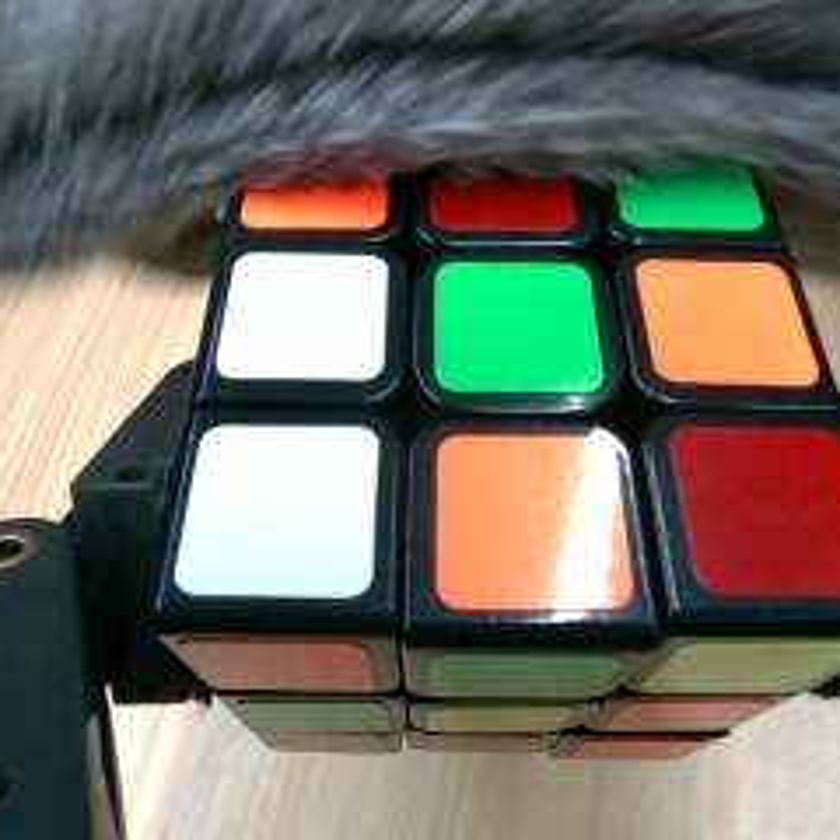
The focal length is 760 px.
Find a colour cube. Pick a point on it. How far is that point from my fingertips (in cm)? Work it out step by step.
Where the fingertips would meet: at (498, 433), depth ~ 11.2 cm
Colour cube: at (526, 551), depth ~ 6.7 cm
Forward = object depth - fingertip depth = 6.7 - 11.2 = -4.5 cm
Right of the fingertips ~ -0.1 cm
Down from the fingertips ~ 1.0 cm
Distance = sqrt(forward**2 + right**2 + down**2) = sqrt((-4.5)**2 + (-0.1)**2 + 1.0**2) = 4.6 cm
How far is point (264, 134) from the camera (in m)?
0.082
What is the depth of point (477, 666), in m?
0.069
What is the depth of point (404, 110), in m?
0.081
